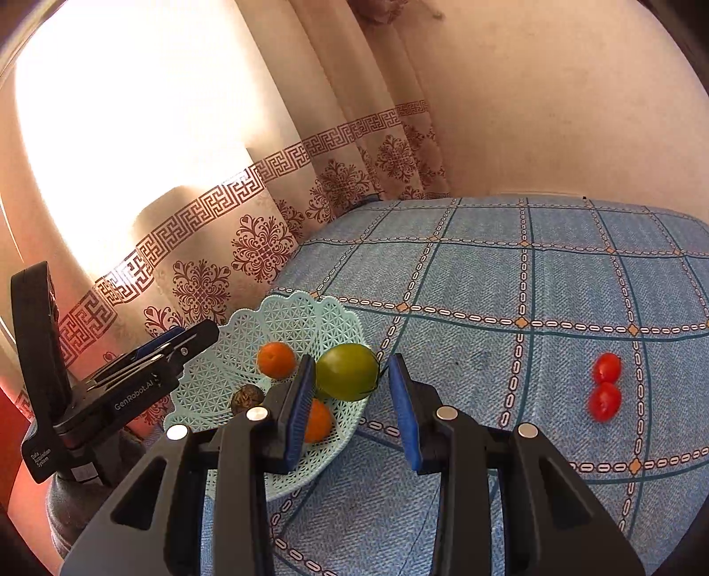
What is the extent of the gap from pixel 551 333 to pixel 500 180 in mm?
920

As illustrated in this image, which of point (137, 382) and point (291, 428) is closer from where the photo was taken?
point (291, 428)

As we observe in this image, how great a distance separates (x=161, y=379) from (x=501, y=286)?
0.982 ft

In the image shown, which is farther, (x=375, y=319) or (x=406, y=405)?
(x=375, y=319)

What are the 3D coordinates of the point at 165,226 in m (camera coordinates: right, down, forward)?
(-0.305, -0.108, 0.362)

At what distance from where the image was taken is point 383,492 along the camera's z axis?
0.513ft

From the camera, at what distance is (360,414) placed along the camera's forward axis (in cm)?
15.5

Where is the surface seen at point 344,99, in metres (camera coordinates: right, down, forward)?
(-0.018, -0.467, 0.544)

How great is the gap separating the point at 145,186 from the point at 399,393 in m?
0.47

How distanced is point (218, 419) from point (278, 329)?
0.12m

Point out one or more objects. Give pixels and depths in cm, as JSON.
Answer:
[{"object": "pale green lattice basket", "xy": [288, 312], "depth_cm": 28.9}]

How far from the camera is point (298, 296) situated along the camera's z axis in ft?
0.91

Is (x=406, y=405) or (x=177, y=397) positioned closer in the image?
(x=406, y=405)

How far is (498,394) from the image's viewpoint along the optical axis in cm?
18.2

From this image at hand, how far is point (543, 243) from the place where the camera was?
28.1 cm

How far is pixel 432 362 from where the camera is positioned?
226mm

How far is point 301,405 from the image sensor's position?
89 millimetres

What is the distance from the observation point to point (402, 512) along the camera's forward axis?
5.53 inches
